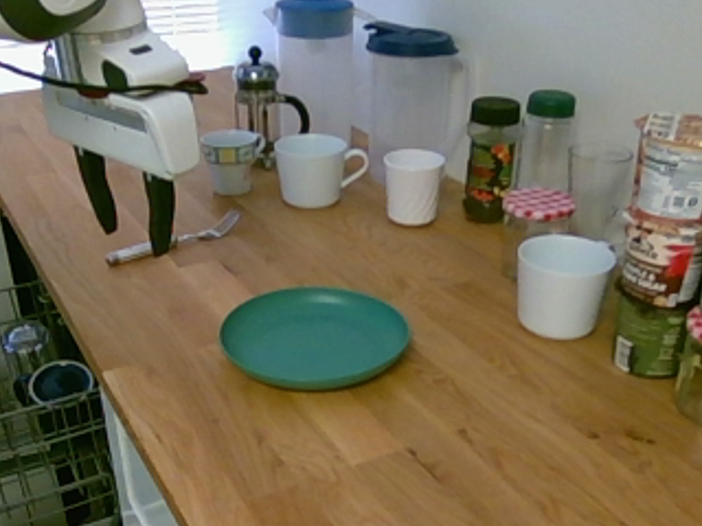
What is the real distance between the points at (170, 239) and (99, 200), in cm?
9.4
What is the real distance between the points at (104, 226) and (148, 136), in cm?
17.0
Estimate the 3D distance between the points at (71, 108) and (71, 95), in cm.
1.3
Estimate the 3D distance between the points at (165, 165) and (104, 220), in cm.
16.5
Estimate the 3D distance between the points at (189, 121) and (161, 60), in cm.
5.6
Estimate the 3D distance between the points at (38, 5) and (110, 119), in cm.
15.7
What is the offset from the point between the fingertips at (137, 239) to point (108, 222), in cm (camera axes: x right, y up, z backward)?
-3.3, 2.1, -1.2
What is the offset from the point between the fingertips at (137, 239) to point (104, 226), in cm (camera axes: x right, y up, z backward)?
-3.8, 1.6, -1.2
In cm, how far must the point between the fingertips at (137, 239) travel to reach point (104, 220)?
4.3
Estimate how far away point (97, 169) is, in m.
0.875
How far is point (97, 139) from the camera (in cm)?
82.6
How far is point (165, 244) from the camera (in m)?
0.865
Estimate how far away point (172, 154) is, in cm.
76.4
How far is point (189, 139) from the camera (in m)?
0.773
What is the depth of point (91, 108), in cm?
81.5
